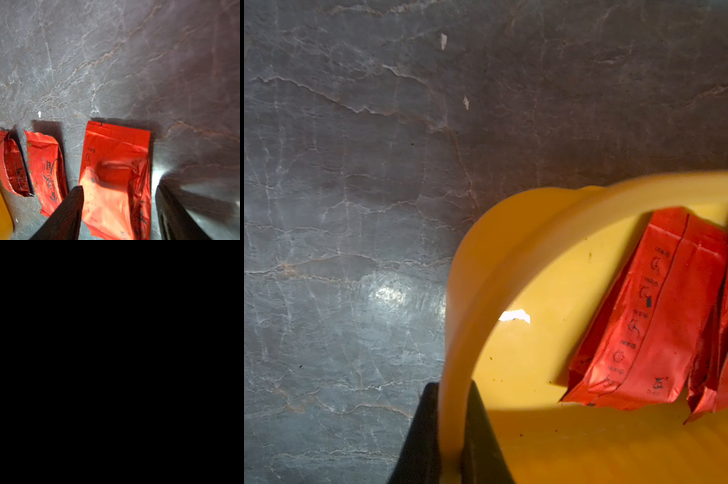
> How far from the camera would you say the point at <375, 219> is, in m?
0.149
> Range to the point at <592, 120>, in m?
0.150
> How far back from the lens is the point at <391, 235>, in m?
0.153
